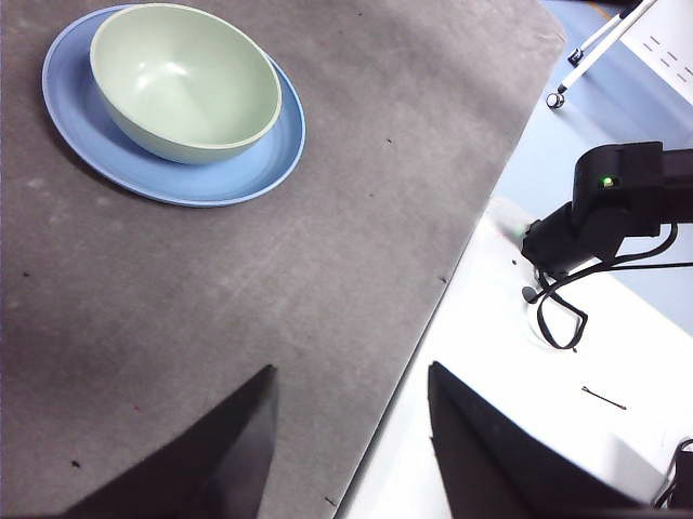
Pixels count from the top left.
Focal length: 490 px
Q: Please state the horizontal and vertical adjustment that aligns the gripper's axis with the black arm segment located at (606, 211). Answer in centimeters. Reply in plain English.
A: In the gripper's own frame, pointing the fingers straight at the black arm segment located at (606, 211) calls for a shift of 21.0 cm to the right and 3.6 cm down.
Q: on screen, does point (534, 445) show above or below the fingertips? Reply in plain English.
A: Point (534, 445) appears below the fingertips in the image.
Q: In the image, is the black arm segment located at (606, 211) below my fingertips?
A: No.
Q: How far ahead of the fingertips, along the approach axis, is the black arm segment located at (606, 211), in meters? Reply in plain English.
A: The fingertips would draw level with the black arm segment located at (606, 211) after a forward move of 0.298 m.
